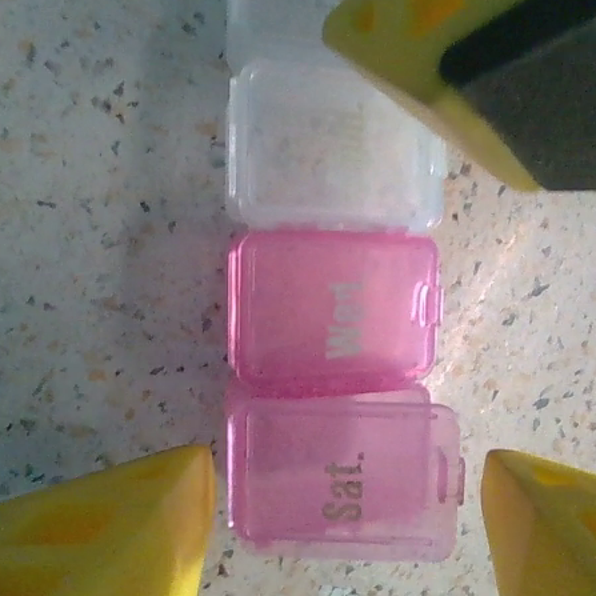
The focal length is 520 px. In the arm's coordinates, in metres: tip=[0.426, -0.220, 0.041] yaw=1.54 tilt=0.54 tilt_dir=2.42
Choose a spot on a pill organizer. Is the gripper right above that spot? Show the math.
Pill organizer: pixel (347, 479)
Spot straight below the gripper: (346, 476)
Gap right in the image ≈ 0.000 m
Gap up in the image ≈ -0.001 m
Image right, in the arm's axes = (cos(yaw), sin(yaw)) = (cos(1.54), sin(1.54)) = (0.031, 1.000)
Image up, in the arm's axes = (-sin(yaw), cos(yaw)) = (-1.000, 0.031)
Move = gap right × image right + gap up × image up = 0.000 × (0.031, 1.000) + (-0.001) × (-1.000, 0.031) = (0.001, 0.000) m
New position = tip + move = (0.426, -0.220) + (0.001, 0.000) = (0.427, -0.220) m
Distance to move = √(0.001² + 0.000²) = 0.001 m
Lined up (within 0.02 m)? 0.001 < 0.02, so yes
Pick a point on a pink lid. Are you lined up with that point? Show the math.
Pink lid: pixel (335, 310)
Spot straight below the gripper: (346, 476)
Gap right in the image ≈ -0.001 m
Gap up in the image ≈ 0.029 m
Image right, in the arm's axes = (cos(yaw), sin(yaw)) = (cos(1.54), sin(1.54)) = (0.031, 1.000)
Image up, in the arm's axes = (-sin(yaw), cos(yaw)) = (-1.000, 0.031)
Move = gap right × image right + gap up × image up = -0.001 × (0.031, 1.000) + 0.029 × (-1.000, 0.031) = (-0.029, 0.000) m
New position = tip + move = (0.426, -0.220) + (-0.029, 0.000) = (0.397, -0.220) m
Distance to move = √((-0.029)² + 0.000²) = 0.029 m
Lined up (within 0.02 m)? 0.029 ≥ 0.02, so no
